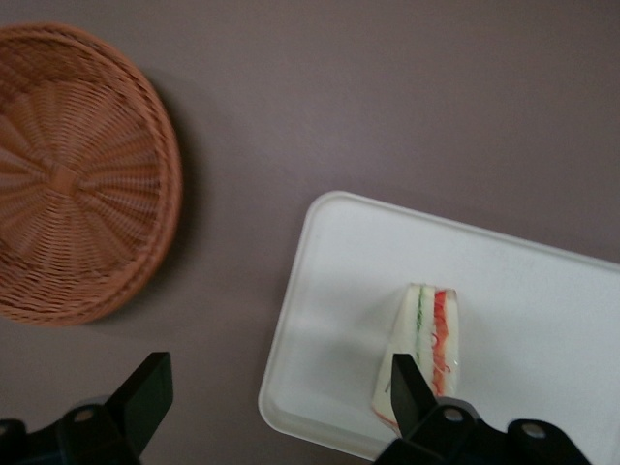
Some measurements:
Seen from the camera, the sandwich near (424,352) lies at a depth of 34.5cm.
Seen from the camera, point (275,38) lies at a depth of 38.7cm.
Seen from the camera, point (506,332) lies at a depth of 38.1cm.
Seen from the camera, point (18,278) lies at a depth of 40.9cm.
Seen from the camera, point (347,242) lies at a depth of 39.1cm.
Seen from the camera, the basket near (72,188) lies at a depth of 40.5cm.
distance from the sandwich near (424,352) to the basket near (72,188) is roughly 40.2cm
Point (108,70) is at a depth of 35.9cm.
